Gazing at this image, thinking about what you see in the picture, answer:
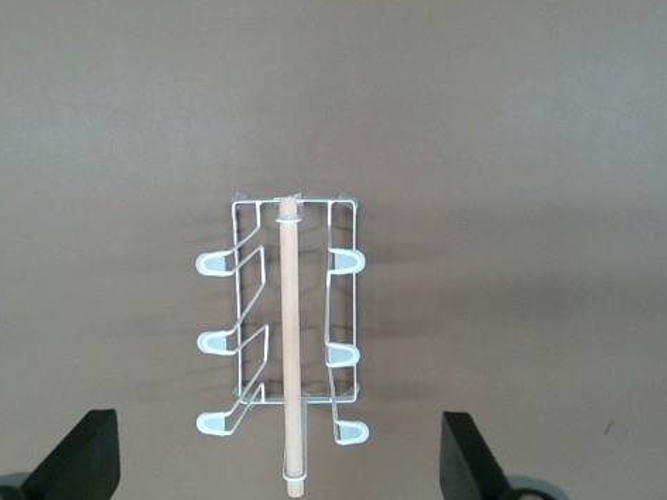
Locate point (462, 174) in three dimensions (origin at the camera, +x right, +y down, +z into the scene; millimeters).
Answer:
(140, -82, 597)

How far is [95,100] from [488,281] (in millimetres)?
470

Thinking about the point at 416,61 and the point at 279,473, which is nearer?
the point at 416,61

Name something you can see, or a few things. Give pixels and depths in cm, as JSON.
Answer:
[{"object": "holder", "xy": [298, 435], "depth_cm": 44.9}]

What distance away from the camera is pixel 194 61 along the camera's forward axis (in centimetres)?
56.8

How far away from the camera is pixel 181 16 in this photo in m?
0.560

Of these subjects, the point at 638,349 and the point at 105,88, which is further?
the point at 638,349

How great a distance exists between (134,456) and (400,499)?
31.6 centimetres

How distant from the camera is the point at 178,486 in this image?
2.103ft

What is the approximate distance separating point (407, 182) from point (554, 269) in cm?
19.1

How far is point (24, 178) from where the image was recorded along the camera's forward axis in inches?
22.81

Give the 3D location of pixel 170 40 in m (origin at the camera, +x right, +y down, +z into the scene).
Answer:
(-0.172, -0.221, 0.563)

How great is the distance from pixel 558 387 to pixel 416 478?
0.642 feet

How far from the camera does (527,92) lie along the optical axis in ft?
1.921

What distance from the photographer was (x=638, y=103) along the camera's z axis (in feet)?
1.942

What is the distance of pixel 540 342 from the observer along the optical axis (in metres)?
0.630

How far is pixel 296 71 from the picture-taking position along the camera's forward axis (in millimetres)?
573

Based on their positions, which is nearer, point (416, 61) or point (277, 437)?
point (416, 61)
